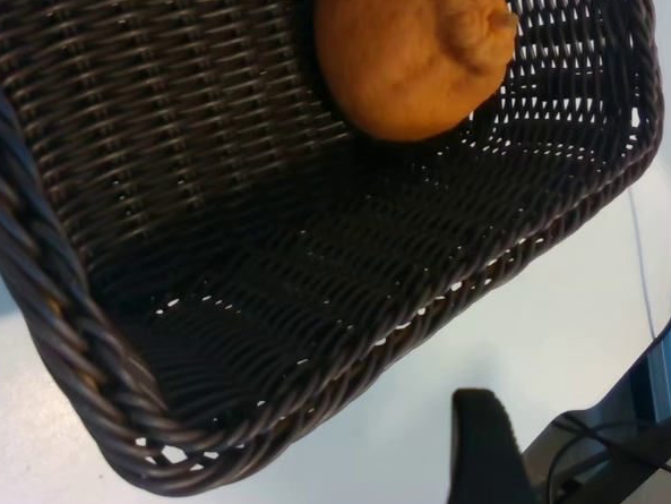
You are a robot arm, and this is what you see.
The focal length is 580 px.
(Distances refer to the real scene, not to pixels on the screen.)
Prompt: Between pixel [375, 199] and pixel [308, 117], how far is it? Round it. Write numbers in words.
Response: Four centimetres

Prompt: Can you tell how far pixel [319, 468] is from the camera? Round it. Write numbers in words.
Response: Twenty-eight centimetres

Prompt: please estimate depth for pixel [265, 83]
Round it. Write numbers in words.
Response: Twenty-one centimetres

Prompt: How far are pixel [265, 83] and pixel [88, 460] from each other? Round it. Write numbers in words.
Response: Fifteen centimetres

Prompt: Is pixel [151, 51] in excess of 14 centimetres from the lens? (yes/no)
Response: Yes

Prompt: Measure how far pixel [119, 188] and pixel [319, 468] are from each other. Round it. Write numbers in words.
Response: Seventeen centimetres

